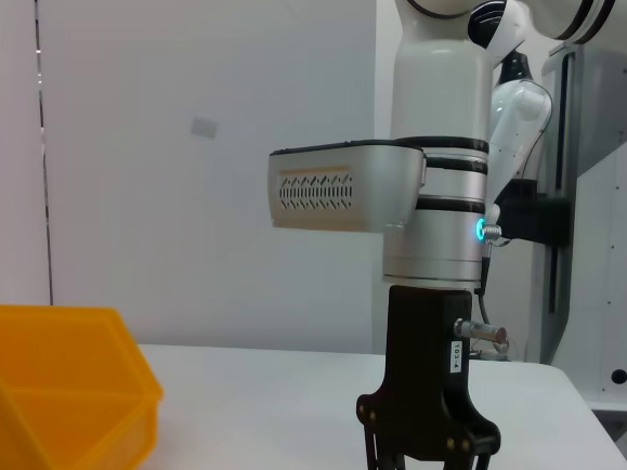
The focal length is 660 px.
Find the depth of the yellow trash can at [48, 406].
about 18.2 inches

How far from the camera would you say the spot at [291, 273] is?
about 31.3 inches

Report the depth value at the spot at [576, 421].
about 22.4 inches

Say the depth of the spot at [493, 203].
about 69.5 inches

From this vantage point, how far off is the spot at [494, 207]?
about 69.0 inches

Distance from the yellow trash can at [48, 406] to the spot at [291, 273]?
about 14.8 inches

